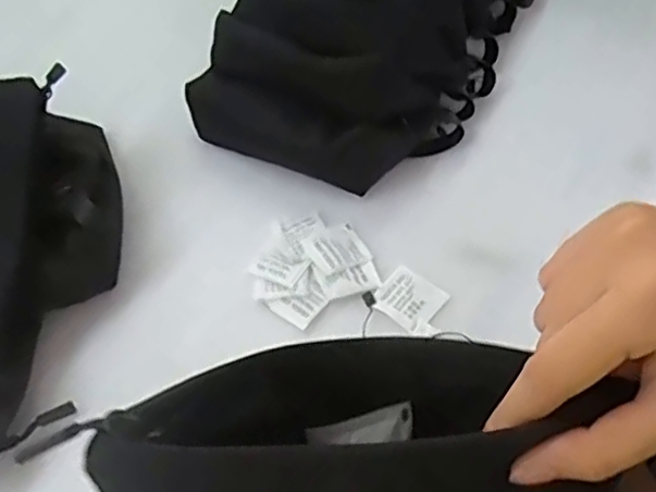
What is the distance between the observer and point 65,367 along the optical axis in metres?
0.497

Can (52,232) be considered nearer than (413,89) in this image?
Yes

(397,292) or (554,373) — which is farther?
(397,292)

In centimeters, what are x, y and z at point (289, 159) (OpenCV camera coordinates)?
(-2.9, -6.7, 55.6)

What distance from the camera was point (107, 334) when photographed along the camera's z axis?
0.512 m

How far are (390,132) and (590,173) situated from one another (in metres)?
0.157

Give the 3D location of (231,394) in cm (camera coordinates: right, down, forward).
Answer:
(-3.4, 5.3, 25.6)

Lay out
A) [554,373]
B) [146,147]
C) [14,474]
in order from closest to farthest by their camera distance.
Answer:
[554,373] < [14,474] < [146,147]

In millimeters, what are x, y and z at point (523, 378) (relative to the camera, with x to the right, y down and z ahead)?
(63, 42, 228)

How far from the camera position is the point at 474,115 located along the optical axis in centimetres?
57.8

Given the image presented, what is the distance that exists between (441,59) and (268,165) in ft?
0.528

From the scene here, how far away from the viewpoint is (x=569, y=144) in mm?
558

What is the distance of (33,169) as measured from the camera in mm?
517

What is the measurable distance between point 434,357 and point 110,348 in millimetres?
306

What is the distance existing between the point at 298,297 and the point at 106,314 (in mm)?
138

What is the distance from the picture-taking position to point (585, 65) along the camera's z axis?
1.912 feet

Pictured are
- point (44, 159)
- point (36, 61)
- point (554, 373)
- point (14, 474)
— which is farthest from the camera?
point (36, 61)

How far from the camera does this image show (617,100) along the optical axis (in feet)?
1.864

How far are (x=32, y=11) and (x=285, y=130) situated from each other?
11.90 inches

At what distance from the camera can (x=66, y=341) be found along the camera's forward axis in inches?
19.91

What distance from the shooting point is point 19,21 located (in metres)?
0.675

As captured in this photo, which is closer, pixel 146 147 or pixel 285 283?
pixel 285 283

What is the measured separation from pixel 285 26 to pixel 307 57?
0.040 m
